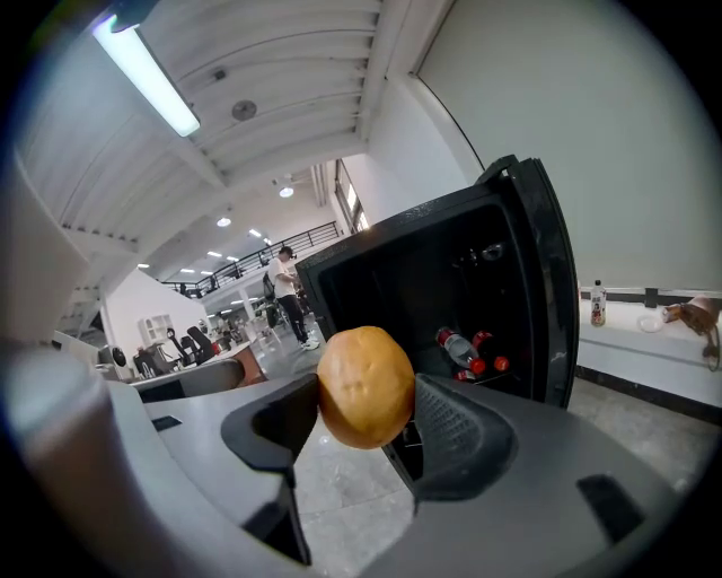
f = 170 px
From the lens, point column 339, row 136 is about 190.2cm away.
For point column 434, row 178 versus the orange fruit @ column 364, row 386, closer to the camera is the orange fruit @ column 364, row 386.
Point column 385, row 207 lies at a distance from the orange fruit @ column 364, row 386 of about 269.6cm.
Along the camera's viewing axis, point column 510, row 228 is 19.5cm out.
Between point column 449, row 151 and point column 336, row 435, the one lying at greater depth is point column 449, row 151.
Looking through the camera, point column 465, row 200 is about 21.0cm away.
The distance of point column 510, row 228 from point column 339, row 136 is about 276.5cm.
From where the picture was taken, point column 385, row 207 is about 241.2cm away.
